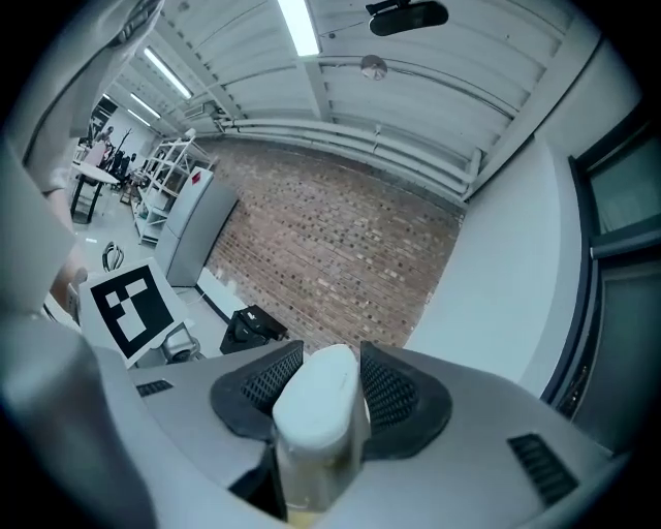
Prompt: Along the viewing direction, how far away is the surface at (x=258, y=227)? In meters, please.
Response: about 1.868 meters

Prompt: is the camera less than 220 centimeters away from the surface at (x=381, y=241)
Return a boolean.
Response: true

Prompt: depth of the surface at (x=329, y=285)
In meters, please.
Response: about 1.585 meters

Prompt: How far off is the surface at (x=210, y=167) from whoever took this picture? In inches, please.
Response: about 91.4 inches

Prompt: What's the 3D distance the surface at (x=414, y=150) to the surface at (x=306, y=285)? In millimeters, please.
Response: about 1712 millimeters

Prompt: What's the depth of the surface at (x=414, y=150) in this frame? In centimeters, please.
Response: about 114.6 centimeters

